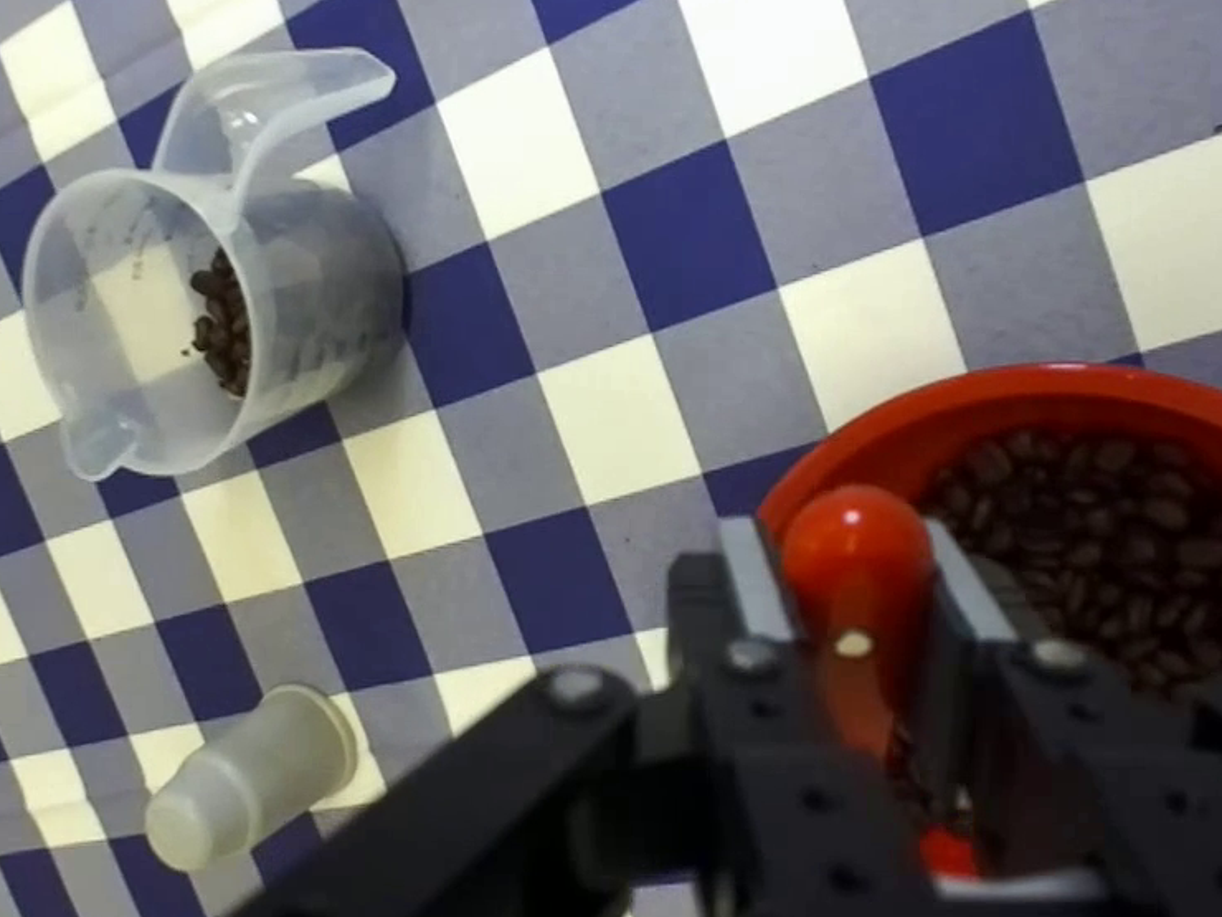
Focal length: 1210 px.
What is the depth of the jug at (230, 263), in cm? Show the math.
True size: about 10.6 cm
Edge pixels: (22, 274), (398, 255)
Apparent size = sqrt((398 - 22)^2 + (274 - 255)^2) = 376 px
Depth = focal length * true size / apparent size = 1210 * 10.6 / 376 = 34.1 cm
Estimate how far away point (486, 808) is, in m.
0.101
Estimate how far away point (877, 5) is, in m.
0.302
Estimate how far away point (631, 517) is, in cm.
37.2
